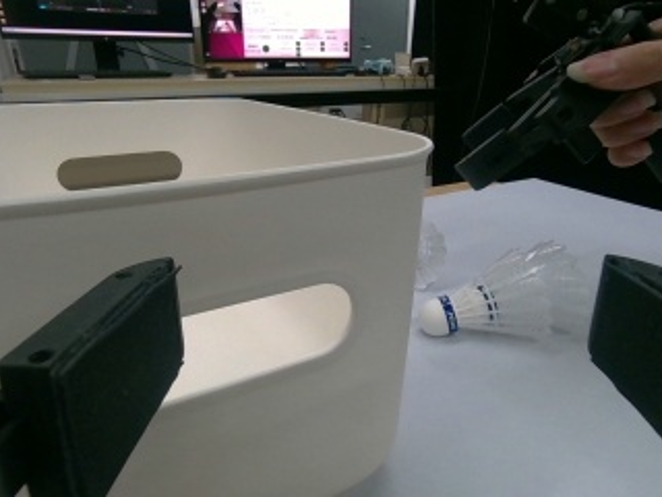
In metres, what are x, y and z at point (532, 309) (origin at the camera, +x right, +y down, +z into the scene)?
(0.134, 0.041, 0.296)

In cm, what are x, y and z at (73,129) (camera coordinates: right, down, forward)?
(-17.5, -8.1, 30.7)

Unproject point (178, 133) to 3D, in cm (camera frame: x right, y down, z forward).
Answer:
(-11.5, -8.7, 34.1)

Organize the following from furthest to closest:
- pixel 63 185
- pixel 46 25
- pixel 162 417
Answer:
pixel 46 25 → pixel 63 185 → pixel 162 417

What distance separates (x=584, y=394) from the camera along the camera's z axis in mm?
253

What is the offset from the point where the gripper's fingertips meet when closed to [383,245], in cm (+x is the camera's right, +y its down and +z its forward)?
(0.6, -0.9, 3.4)

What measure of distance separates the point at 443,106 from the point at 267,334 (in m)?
1.43

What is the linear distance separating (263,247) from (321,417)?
0.242ft

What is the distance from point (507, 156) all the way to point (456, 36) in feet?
4.47

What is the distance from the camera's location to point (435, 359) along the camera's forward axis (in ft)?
0.94

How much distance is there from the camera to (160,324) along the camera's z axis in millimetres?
82

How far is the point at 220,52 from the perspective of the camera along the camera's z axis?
171.2 centimetres

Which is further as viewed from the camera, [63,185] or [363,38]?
[363,38]

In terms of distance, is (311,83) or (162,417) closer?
(162,417)

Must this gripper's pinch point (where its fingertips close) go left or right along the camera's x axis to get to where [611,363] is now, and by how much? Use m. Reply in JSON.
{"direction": "right", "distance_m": 0.043}

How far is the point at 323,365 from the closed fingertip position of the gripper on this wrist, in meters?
0.05

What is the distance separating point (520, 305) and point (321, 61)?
177.9cm

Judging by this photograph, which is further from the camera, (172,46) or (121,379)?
(172,46)

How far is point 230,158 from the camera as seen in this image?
0.34 metres

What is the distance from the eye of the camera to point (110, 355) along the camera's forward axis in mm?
65

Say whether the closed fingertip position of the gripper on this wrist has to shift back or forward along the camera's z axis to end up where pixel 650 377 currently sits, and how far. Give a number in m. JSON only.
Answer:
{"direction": "back", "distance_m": 0.038}

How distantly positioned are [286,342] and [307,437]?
0.423ft

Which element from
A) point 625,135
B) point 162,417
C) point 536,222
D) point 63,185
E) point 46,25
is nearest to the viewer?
point 162,417

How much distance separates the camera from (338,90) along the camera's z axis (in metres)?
1.43

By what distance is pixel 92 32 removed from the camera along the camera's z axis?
1.49m

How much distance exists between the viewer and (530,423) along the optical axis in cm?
23.4

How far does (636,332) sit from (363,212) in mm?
78
